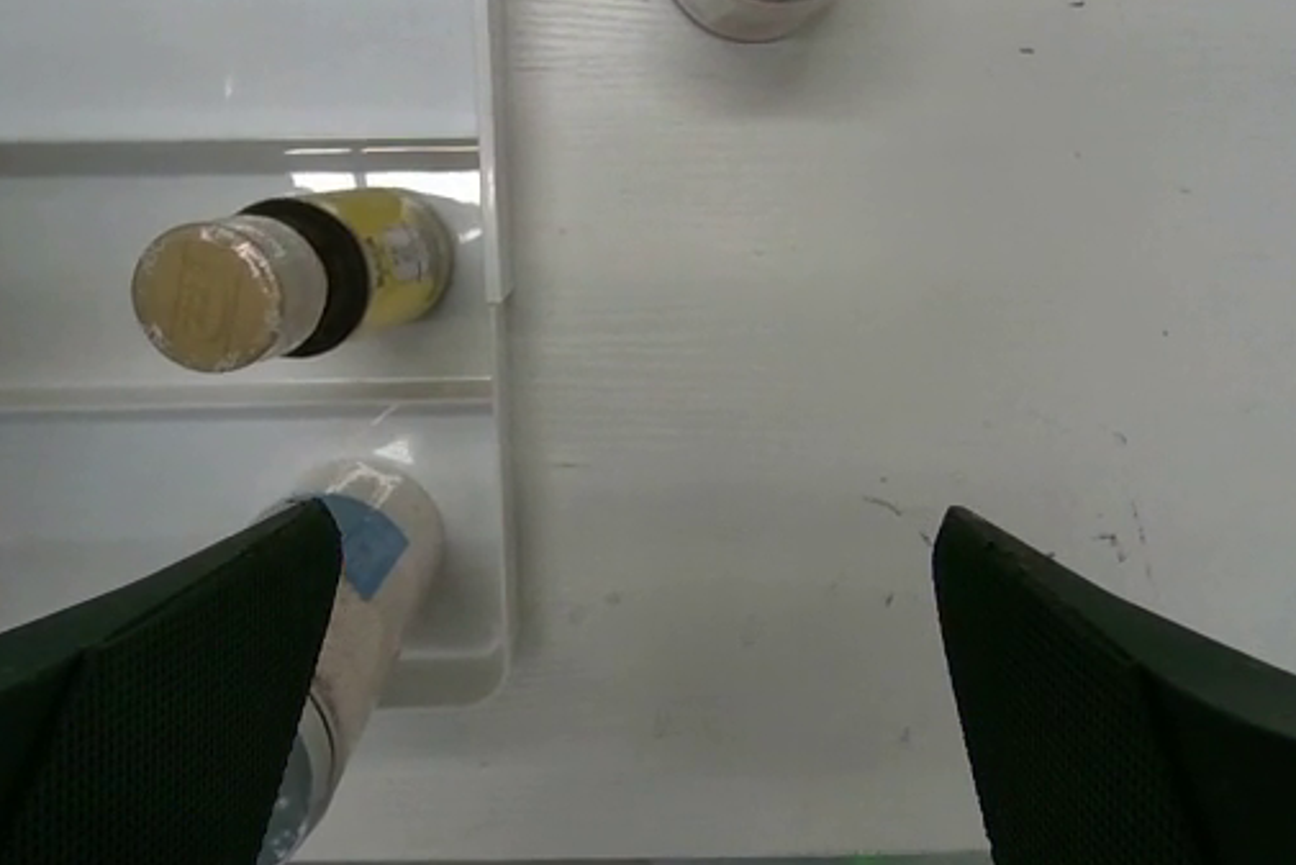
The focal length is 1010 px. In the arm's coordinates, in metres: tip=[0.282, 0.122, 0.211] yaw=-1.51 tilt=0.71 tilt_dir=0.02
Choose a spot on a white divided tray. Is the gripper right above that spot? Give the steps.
White divided tray: pixel (129, 32)
Spot straight below the gripper: (642, 364)
Error right in the picture ≈ -0.162 m
Error up in the picture ≈ 0.107 m
Picture right, in the arm's axes = (cos(yaw), sin(yaw)) = (cos(-1.51), sin(-1.51)) = (0.061, -0.998)
Picture up, in the arm's axes = (-sin(yaw), cos(yaw)) = (0.998, 0.061)
Move = error right × picture right + error up × picture up = -0.162 × (0.061, -0.998) + 0.107 × (0.998, 0.061) = (0.097, 0.168) m
New position = tip + move = (0.282, 0.122) + (0.097, 0.168) = (0.379, 0.290) m
Distance to move = √(0.097² + 0.168²) = 0.194 m
Lined up (within 0.02 m)? 0.194 ≥ 0.02, so no
